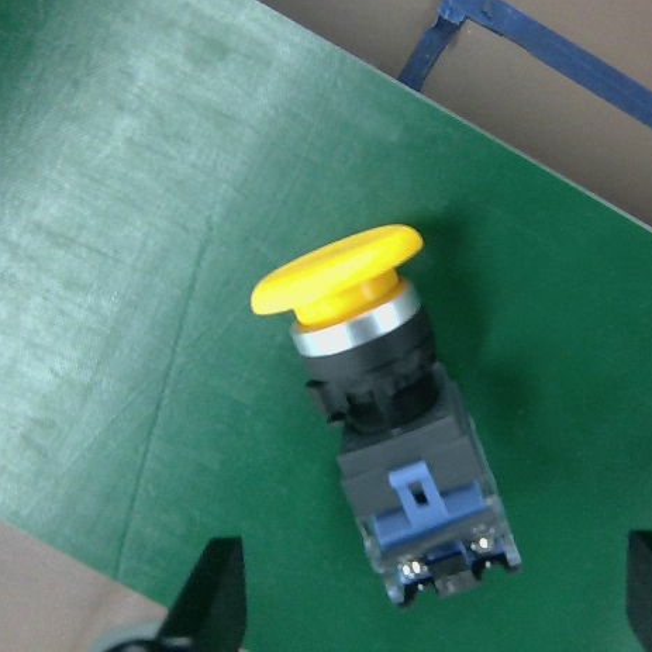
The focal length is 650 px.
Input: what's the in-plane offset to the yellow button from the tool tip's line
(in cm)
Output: left: 1.9 centimeters; up: 6.7 centimeters
